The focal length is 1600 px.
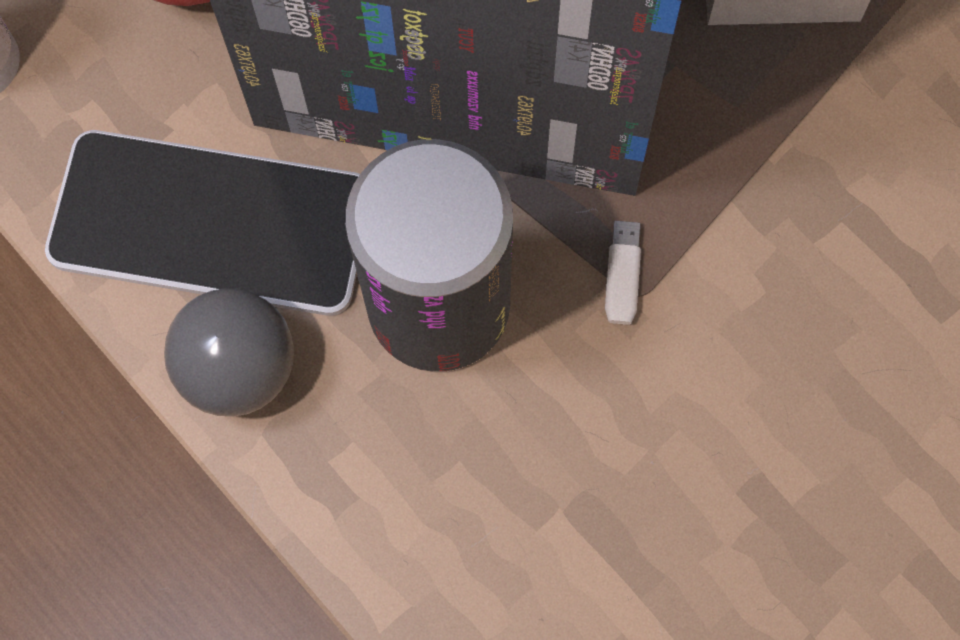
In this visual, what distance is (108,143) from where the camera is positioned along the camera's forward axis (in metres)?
0.760

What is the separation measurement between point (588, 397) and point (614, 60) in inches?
6.78

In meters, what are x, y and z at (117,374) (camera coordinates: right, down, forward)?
(-0.377, 0.057, 1.670)

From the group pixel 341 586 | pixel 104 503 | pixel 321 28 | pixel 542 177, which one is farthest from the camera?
pixel 104 503

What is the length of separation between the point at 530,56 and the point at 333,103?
121 millimetres

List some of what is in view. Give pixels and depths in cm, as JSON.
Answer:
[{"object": "phone", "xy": [204, 221], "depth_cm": 74.9}, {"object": "plug", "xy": [623, 273], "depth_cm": 73.8}]

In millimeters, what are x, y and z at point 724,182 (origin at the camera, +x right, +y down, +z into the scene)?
(116, -65, 758)

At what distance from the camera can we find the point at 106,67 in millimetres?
781

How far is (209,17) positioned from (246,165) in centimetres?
8.5

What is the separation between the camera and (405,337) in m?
0.685

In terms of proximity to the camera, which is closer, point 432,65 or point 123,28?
point 432,65

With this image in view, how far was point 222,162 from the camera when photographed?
2.484 feet

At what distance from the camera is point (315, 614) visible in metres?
1.597

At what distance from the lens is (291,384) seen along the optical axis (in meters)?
0.734

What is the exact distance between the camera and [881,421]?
72.7cm

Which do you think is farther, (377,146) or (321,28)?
(377,146)

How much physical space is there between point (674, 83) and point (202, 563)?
0.986 m

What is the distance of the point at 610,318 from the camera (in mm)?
733
